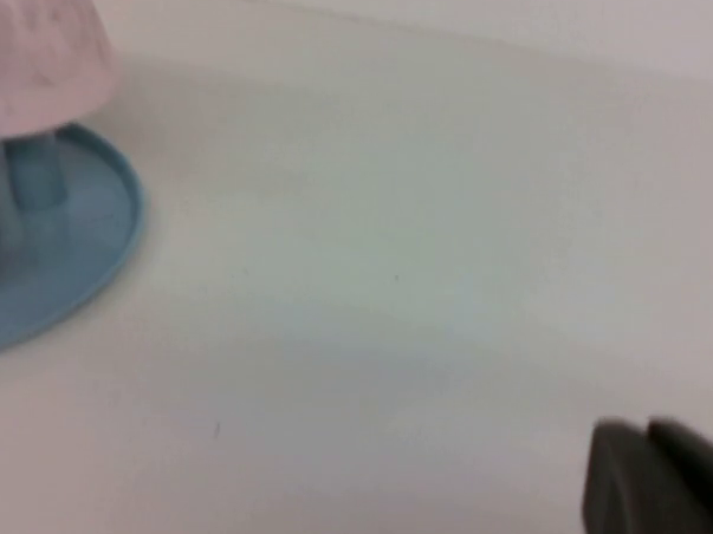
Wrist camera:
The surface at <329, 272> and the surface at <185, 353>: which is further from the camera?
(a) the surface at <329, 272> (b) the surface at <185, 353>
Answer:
a
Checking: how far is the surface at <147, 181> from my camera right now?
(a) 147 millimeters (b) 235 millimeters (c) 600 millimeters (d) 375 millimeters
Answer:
d
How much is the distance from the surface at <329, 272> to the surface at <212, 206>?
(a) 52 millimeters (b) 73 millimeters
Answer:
b
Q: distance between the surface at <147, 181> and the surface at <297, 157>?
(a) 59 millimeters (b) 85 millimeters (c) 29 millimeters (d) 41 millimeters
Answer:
b
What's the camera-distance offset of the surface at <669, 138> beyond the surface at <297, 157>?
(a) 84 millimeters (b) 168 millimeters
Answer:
a
